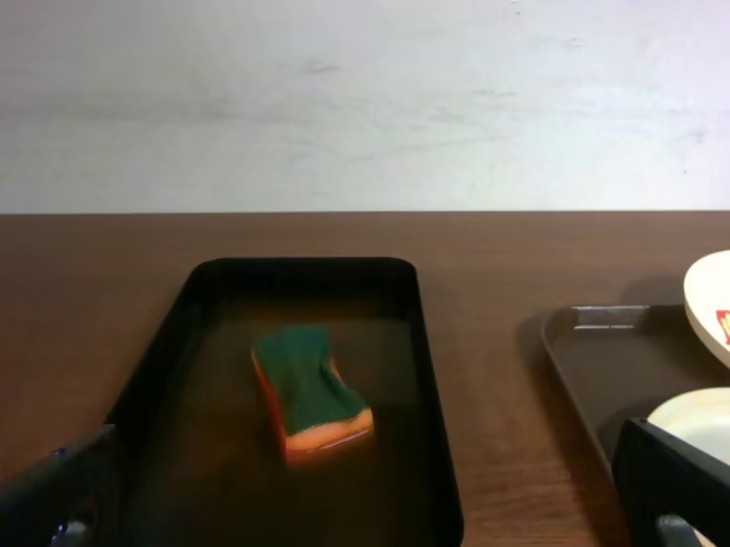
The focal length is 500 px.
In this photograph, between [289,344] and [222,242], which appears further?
[222,242]

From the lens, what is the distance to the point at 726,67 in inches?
21.49

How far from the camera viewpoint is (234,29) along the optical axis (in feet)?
1.732

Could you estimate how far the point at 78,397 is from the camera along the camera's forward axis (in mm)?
349

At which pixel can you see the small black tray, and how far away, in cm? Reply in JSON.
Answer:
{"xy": [216, 441], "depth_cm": 30.7}

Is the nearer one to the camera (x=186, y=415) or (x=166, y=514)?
(x=166, y=514)

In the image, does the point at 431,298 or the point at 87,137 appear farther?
the point at 87,137

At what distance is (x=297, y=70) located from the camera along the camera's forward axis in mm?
549

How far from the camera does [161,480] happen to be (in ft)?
0.925

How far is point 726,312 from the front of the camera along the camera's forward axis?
394 mm

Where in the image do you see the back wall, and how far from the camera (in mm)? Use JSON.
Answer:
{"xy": [342, 91], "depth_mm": 560}

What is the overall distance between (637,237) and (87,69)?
2.137 ft

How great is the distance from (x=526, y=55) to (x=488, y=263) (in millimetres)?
238

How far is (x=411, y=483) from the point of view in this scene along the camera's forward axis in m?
0.279

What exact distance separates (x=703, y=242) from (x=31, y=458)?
0.660 metres

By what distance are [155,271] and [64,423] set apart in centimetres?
20.6

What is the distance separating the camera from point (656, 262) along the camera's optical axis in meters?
0.514

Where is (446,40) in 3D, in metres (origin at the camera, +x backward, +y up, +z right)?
(-0.533, 0.253, 0.088)

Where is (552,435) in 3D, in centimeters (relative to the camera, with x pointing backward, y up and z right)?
(-31.1, -10.3, 12.0)
